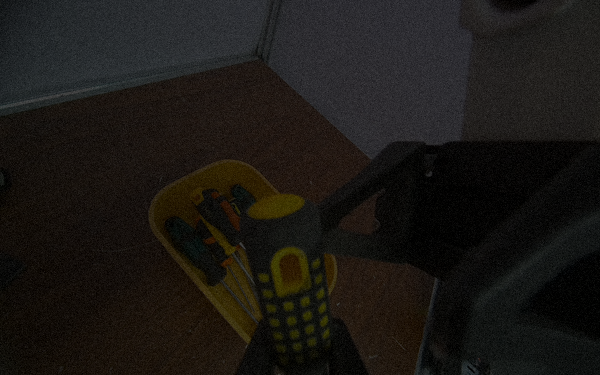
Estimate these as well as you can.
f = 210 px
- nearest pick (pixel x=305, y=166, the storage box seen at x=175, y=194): storage box seen at x=175, y=194
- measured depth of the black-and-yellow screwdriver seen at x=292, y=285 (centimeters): 6
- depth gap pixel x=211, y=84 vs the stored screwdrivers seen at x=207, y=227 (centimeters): 19
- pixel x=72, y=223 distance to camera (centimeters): 27
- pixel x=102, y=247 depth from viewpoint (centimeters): 27
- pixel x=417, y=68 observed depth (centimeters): 48
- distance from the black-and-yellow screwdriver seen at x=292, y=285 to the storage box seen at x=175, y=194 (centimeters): 28
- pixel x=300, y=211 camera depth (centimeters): 6
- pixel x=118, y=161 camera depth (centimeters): 33
